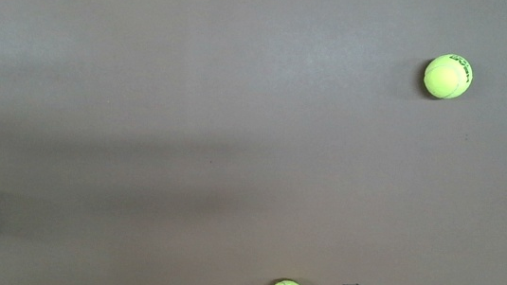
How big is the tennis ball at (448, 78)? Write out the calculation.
Actual size ~ 6.5 cm
Opposite edges: (448, 54), (448, 97)
Size in pixels = 97 - 54 = 43 px
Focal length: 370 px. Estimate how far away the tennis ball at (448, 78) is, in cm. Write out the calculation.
Distance from the camera = focal length * actual size / size in pixels = 370 * 6.5 / 43 = 55.9 cm
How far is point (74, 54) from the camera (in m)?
0.601
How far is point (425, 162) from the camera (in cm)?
62.4
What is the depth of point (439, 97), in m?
0.603
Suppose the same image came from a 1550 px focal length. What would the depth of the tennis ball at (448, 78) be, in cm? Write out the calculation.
Distance from the camera = focal length * actual size / size in pixels = 1550 * 6.5 / 43 = 234.3 cm
